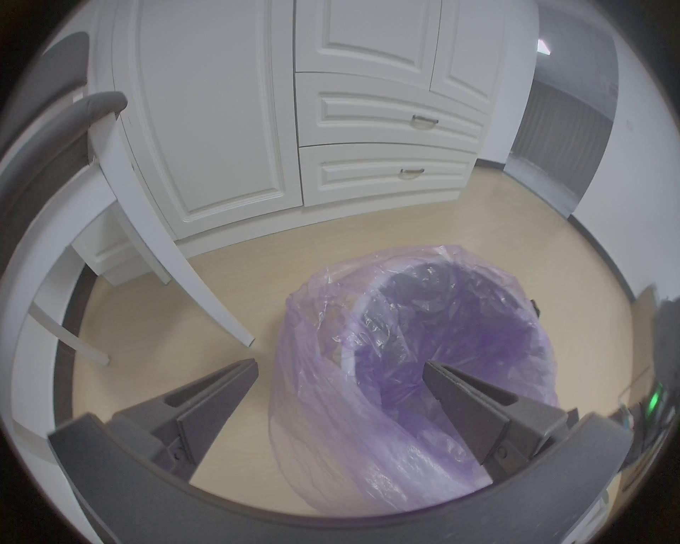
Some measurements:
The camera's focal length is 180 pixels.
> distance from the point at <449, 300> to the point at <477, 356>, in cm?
~8.7 centimeters.
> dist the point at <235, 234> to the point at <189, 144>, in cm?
~29.3 centimeters.
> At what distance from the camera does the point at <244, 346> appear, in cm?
~35.3 centimeters.
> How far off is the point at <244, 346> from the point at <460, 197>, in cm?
~115.7 centimeters.
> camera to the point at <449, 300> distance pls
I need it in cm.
~20.9 centimeters.
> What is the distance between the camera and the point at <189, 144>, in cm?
~28.7 centimeters.
